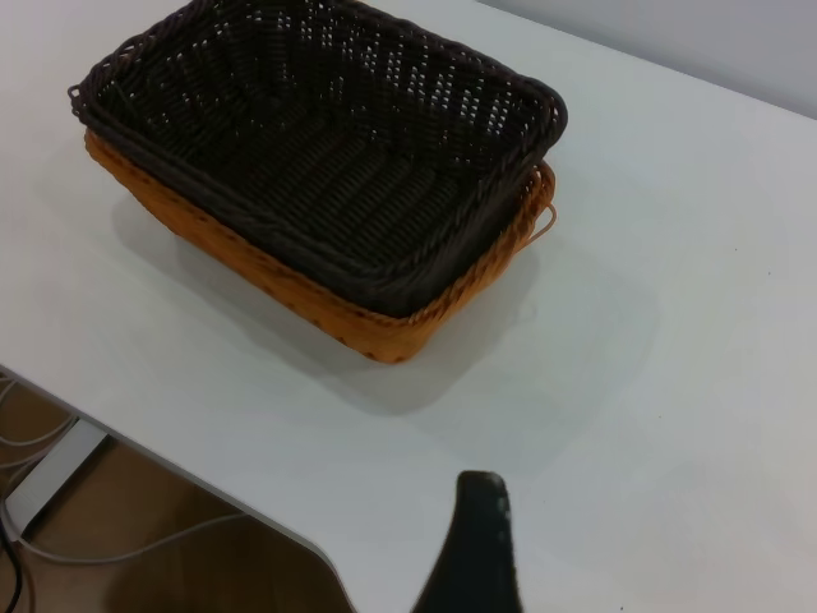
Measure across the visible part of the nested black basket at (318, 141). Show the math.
True span ≈ 30.4 cm
Edge pixels: (157, 24), (504, 226)
Span in the image = sqrt((504 - 157)^2 + (226 - 24)^2) = 402 px
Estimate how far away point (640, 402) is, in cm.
54.4
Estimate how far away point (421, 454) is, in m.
0.518
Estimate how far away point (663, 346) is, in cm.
57.2
